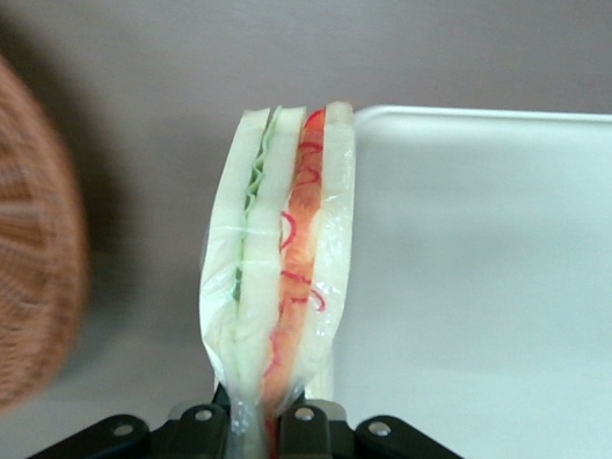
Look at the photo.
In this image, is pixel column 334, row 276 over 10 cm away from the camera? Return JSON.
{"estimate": true}
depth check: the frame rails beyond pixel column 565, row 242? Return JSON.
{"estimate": null}
